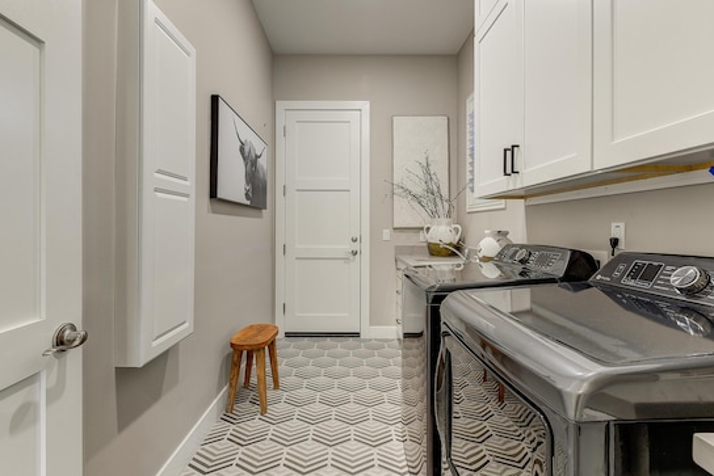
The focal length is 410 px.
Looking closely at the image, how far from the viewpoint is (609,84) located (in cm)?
102

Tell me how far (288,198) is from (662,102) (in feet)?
11.1

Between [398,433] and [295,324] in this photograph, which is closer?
[398,433]

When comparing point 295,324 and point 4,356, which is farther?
point 295,324

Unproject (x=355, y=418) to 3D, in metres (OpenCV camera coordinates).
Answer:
(-0.01, 1.02, 2.33)

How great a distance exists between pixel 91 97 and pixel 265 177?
7.13 ft

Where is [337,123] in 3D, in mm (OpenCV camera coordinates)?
(-187, -1113, 3973)

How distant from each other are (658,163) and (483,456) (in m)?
0.84

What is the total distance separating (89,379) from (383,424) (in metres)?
1.55

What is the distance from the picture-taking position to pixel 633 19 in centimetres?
94

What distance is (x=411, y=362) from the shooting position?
5.53 ft

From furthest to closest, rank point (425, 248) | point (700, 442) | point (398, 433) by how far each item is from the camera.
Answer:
point (425, 248) > point (398, 433) > point (700, 442)

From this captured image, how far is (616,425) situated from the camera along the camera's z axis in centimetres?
53

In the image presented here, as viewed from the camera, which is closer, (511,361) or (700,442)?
(700,442)

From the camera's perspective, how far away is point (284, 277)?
398 centimetres

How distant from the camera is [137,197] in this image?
51.0 inches

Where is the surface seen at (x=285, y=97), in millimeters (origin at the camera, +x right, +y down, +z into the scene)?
(-697, -1365, 3958)

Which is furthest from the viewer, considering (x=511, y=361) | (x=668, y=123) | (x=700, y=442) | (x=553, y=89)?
(x=553, y=89)

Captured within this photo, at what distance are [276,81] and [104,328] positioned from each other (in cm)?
325

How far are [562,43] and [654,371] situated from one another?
1078 millimetres

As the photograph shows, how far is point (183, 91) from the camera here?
162 cm

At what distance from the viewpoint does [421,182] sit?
3.97 m

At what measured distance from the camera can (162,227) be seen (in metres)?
1.45
